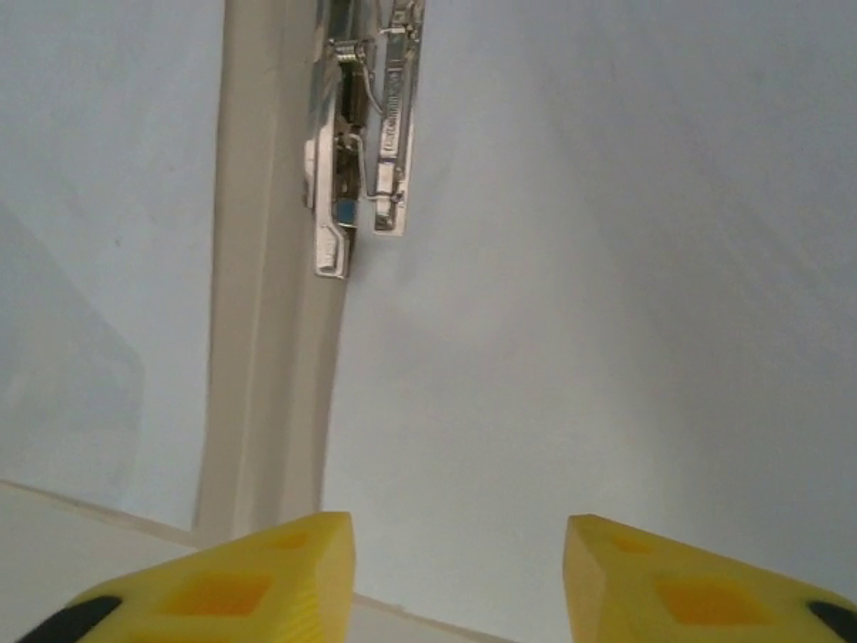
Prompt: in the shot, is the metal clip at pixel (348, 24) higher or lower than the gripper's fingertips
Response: Higher.

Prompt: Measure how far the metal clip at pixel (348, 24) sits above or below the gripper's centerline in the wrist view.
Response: Up by 8.3 centimeters.

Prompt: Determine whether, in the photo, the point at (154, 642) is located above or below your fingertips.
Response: Below.

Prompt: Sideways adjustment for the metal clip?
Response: Left by 3.4 centimeters.

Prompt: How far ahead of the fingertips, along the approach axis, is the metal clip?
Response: 12.7 centimeters.

